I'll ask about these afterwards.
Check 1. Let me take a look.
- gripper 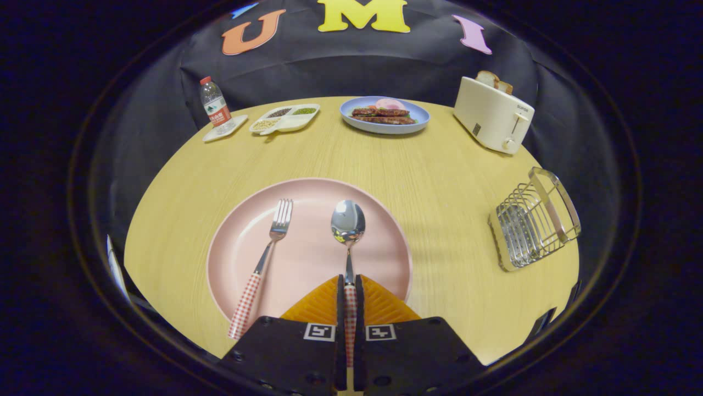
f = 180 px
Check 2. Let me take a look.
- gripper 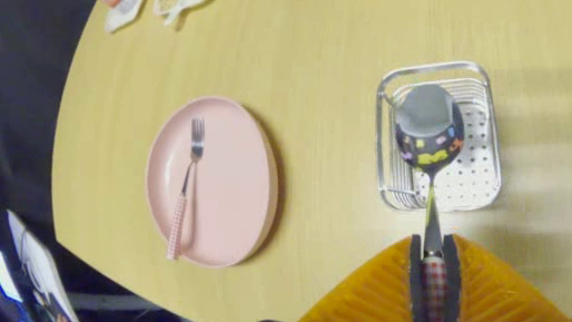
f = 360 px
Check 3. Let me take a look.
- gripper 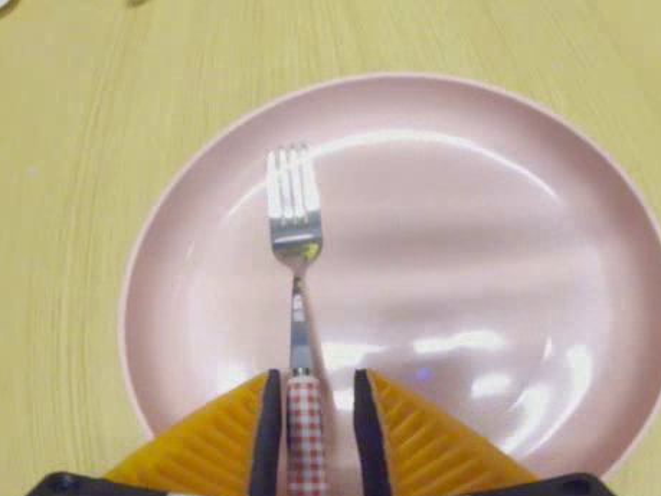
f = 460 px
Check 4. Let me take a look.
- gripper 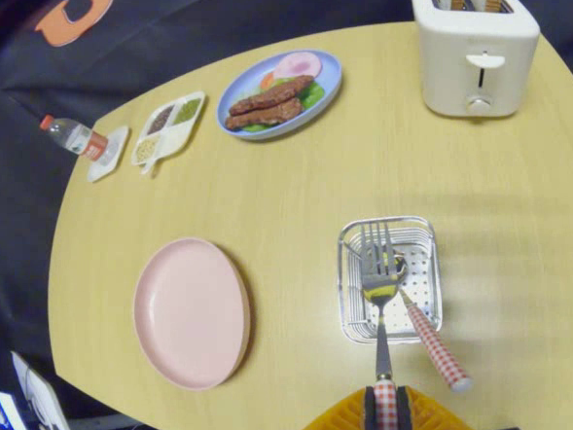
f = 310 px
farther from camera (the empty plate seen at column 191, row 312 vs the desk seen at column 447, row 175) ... the empty plate
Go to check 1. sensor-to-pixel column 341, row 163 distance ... 262 mm
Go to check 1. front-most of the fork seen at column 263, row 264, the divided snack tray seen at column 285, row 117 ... the fork
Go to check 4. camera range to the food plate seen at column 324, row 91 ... 440 mm
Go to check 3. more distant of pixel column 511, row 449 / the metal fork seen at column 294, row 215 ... the metal fork seen at column 294, row 215
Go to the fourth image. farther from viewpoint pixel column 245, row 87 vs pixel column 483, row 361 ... pixel column 245, row 87
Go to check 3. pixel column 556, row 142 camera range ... 165 mm
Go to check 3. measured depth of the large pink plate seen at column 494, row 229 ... 174 mm
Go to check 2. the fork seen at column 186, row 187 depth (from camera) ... 428 mm
